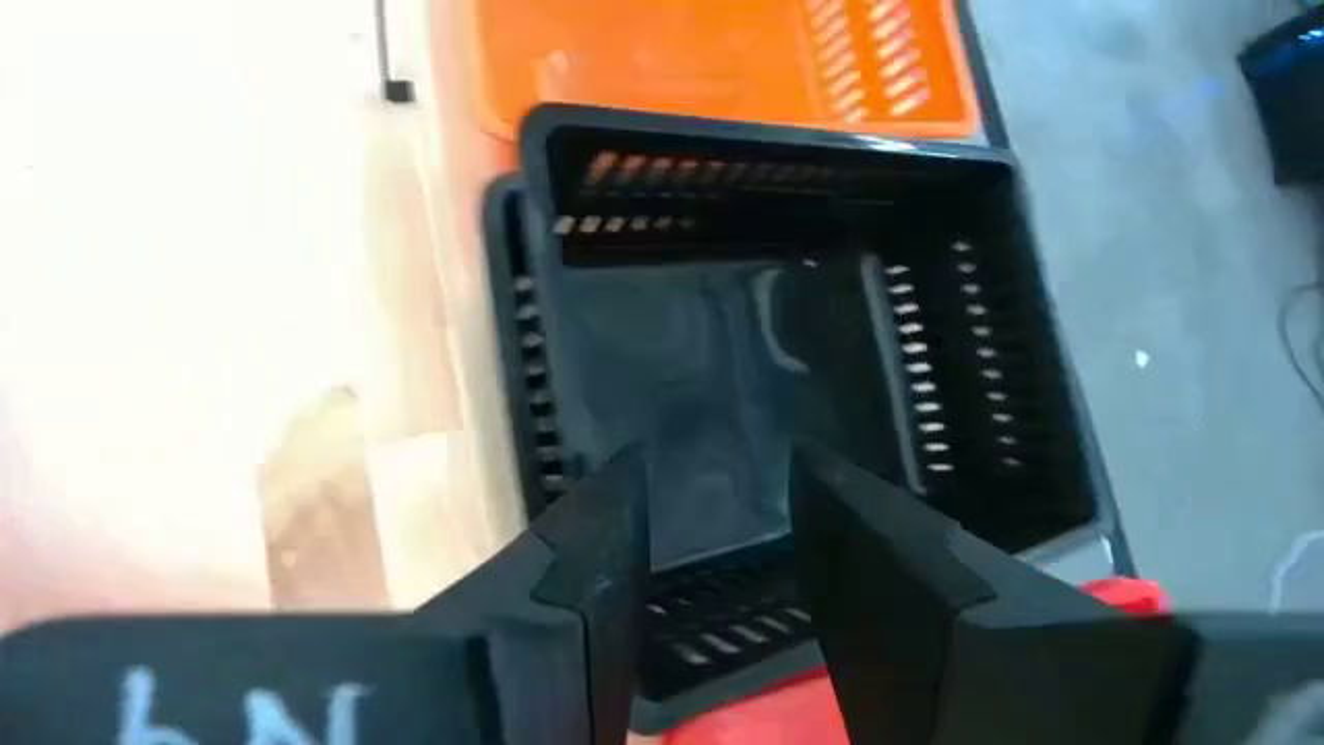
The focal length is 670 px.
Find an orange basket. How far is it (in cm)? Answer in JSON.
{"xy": [849, 65], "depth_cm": 24.6}
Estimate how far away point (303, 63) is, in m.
0.344
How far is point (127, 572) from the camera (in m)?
0.285
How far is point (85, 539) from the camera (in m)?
0.283
